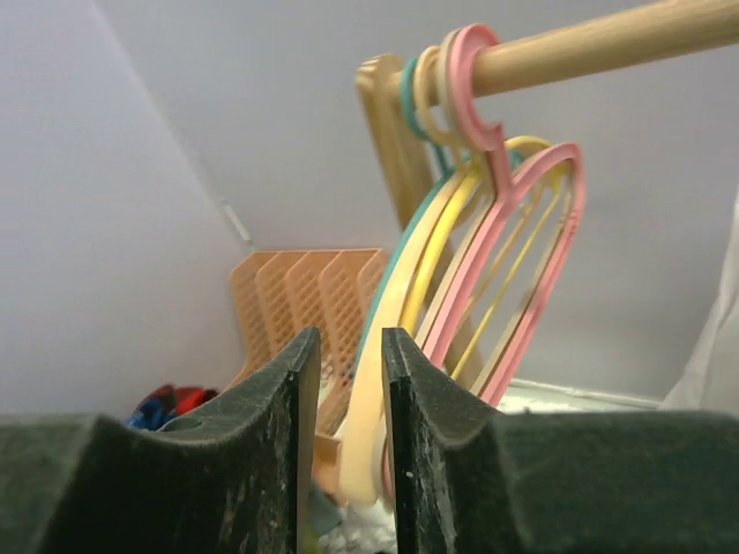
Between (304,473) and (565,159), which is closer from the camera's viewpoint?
(304,473)

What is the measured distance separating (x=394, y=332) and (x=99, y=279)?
0.739 m

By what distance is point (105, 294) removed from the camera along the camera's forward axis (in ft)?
2.406

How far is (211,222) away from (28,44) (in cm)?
38.0

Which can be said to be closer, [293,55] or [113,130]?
[293,55]

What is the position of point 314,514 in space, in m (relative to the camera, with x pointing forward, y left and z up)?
(0.685, 0.087, -0.357)

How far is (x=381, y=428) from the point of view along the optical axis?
24.8 centimetres

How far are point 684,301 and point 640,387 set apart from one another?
175 mm

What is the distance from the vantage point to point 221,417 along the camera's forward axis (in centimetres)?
7.7

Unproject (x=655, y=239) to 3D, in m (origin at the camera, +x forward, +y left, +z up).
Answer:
(0.550, -0.346, 0.048)

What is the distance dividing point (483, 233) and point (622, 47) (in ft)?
0.422

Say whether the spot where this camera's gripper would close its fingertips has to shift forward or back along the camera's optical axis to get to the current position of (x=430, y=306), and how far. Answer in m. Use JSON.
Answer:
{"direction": "forward", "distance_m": 0.122}

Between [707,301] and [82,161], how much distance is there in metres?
0.907

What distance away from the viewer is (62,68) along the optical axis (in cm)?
67.5

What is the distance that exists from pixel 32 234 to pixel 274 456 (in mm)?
749

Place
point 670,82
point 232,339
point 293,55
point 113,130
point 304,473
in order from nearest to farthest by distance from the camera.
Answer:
point 304,473, point 670,82, point 293,55, point 113,130, point 232,339

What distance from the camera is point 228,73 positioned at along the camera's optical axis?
69.9 centimetres

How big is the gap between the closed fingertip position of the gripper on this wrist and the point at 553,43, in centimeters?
22.6

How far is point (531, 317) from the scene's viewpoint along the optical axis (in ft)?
1.183

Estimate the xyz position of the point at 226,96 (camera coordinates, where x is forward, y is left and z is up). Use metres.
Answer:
(0.731, 0.234, 0.296)

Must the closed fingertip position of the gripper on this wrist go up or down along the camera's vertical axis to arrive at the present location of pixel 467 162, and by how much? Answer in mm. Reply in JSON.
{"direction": "up", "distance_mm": 104}

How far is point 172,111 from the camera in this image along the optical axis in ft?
2.668

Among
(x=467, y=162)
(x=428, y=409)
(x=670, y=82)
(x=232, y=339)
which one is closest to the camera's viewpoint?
(x=428, y=409)

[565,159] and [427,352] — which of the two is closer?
[427,352]

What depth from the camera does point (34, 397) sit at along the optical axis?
2.147 feet

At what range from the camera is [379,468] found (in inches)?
9.77

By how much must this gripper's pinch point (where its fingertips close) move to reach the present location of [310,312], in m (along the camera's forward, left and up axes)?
(0.721, 0.111, -0.045)
